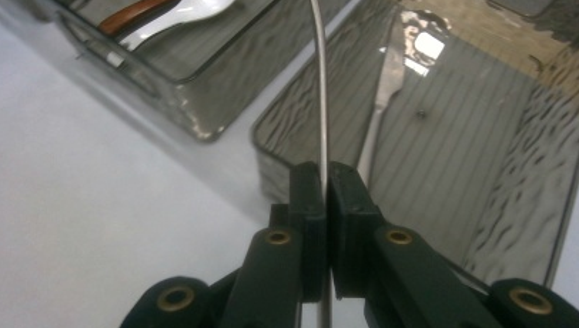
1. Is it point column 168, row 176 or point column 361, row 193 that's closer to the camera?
Point column 361, row 193.
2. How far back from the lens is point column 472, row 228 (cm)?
22.1 centimetres.
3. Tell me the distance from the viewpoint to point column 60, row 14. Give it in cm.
20.2 centimetres.
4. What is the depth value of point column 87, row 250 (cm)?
20.4 centimetres.
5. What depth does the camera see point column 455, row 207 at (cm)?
22.7 centimetres.
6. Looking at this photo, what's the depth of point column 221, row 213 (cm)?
21.8 centimetres.
